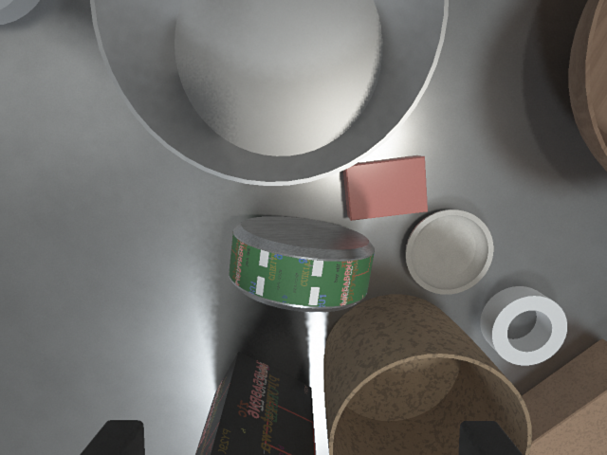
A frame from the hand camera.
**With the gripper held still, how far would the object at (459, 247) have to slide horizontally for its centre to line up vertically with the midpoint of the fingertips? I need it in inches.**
4.1 in.

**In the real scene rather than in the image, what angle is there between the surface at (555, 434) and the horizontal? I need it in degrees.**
1 deg.

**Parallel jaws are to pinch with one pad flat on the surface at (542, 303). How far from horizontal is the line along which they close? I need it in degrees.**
90 deg.

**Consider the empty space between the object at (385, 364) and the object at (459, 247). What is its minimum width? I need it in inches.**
0.4 in.

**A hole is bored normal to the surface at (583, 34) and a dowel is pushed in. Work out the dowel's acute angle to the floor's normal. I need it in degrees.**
78 deg.

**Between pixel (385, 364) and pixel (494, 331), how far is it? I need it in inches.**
4.6 in.

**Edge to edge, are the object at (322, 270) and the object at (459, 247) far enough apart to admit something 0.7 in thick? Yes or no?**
Yes.

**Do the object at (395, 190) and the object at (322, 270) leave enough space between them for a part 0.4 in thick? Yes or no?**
No.

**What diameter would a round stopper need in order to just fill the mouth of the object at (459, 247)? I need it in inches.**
2.1 in.

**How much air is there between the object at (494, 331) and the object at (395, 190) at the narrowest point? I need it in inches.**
3.5 in.

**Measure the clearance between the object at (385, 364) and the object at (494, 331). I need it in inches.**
0.6 in.

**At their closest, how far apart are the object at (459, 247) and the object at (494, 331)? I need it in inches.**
0.9 in.

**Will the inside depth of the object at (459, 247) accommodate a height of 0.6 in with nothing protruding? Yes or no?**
No.

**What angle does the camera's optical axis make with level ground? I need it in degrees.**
78 deg.

